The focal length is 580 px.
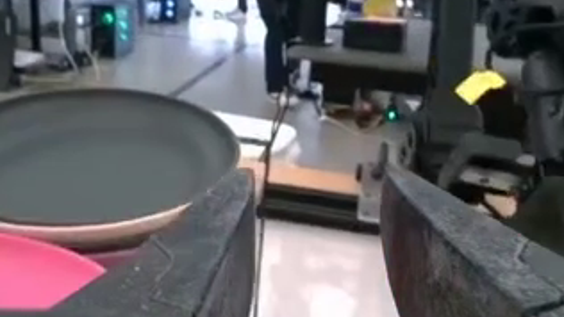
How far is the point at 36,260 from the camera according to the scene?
261mm

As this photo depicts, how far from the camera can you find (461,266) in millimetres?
73

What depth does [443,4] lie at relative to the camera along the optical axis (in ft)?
2.14

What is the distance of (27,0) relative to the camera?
13.784 feet

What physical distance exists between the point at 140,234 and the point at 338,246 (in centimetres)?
40.5

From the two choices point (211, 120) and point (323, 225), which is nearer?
point (211, 120)

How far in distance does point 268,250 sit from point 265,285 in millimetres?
70

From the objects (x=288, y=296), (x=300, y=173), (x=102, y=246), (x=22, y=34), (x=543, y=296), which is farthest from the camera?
(x=22, y=34)

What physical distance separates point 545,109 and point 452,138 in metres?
0.26

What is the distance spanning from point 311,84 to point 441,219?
3.429 ft

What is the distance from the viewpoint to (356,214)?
29.07 inches

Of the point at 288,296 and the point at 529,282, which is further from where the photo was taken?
the point at 288,296

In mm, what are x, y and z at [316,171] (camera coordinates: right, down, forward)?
(50, 18, 860)

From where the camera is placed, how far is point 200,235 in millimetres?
79

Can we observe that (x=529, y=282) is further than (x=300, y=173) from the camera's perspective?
No

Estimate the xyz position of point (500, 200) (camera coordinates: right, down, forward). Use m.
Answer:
(0.147, 0.028, 0.397)

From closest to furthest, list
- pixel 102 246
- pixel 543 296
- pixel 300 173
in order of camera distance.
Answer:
pixel 543 296 < pixel 102 246 < pixel 300 173

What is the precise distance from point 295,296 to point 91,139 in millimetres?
271

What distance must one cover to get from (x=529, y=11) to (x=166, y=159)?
0.957ft

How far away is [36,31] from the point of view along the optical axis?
4.24 metres

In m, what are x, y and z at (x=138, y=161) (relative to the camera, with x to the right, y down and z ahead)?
(-0.102, 0.002, 0.410)

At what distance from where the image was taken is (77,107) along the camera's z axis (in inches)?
17.21

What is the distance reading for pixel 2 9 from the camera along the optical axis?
384.2 cm
